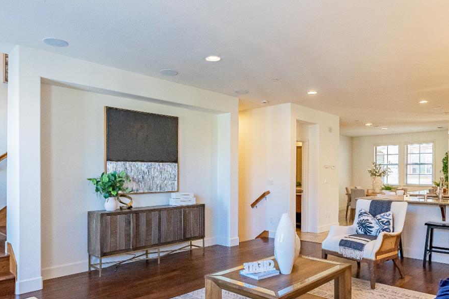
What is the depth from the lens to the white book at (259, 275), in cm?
277.7
